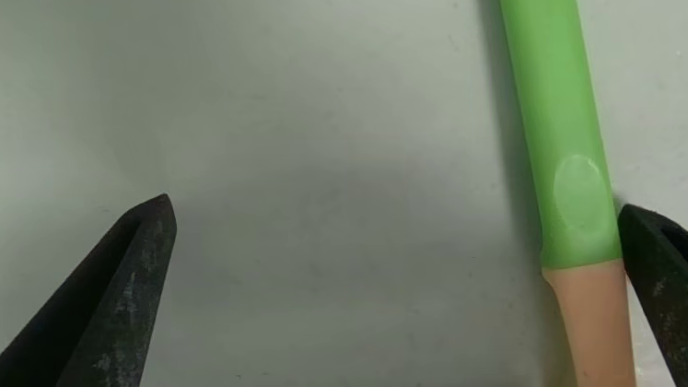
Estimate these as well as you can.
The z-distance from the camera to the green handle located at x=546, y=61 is 121 millimeters.
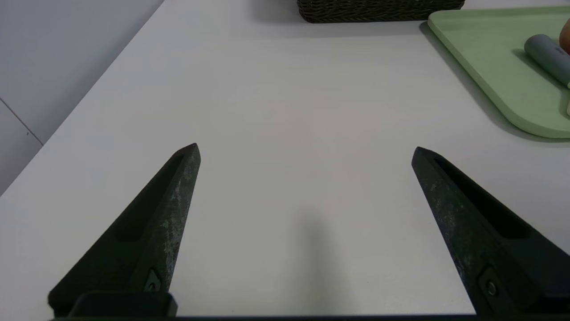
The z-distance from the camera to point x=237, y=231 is 193 millimeters.
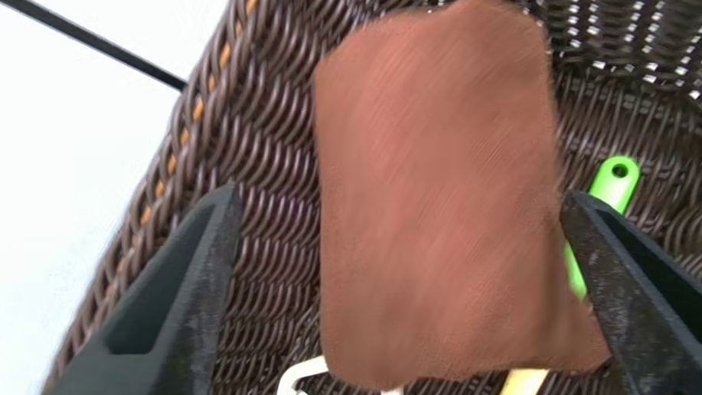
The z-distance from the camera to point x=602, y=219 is 115 millimeters.
